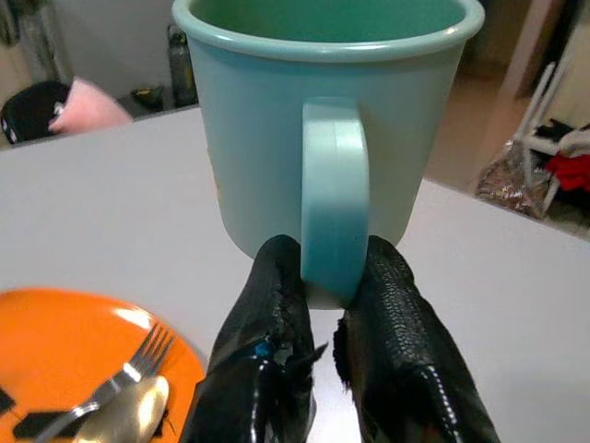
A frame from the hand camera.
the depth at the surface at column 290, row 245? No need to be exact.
4 in
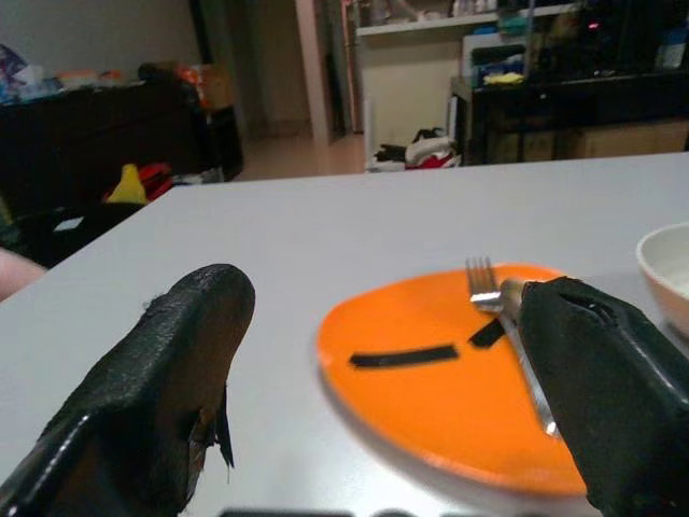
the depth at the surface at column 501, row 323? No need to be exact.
13 in
